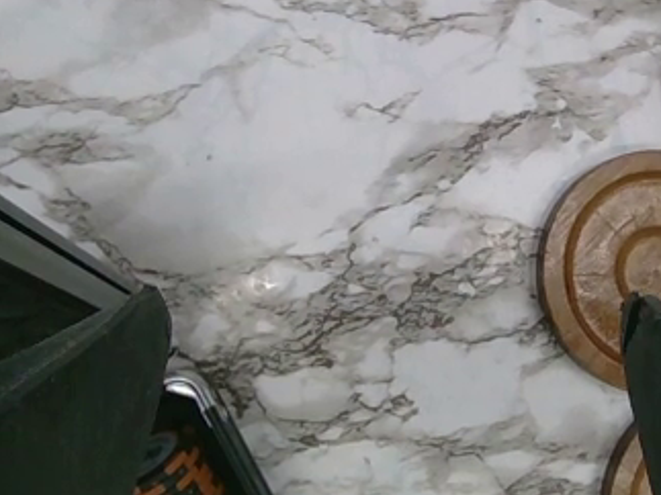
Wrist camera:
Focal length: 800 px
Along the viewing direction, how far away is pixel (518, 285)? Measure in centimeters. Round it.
35 centimeters, roughly.
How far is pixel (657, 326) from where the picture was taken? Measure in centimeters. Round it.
It's about 12 centimeters away.
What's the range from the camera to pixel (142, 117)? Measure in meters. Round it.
Around 0.35 meters.
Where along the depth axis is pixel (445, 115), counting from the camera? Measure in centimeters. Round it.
Roughly 36 centimeters.
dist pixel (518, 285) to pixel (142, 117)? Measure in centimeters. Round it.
About 18 centimeters, straight-line.
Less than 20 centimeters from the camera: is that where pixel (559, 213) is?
nope
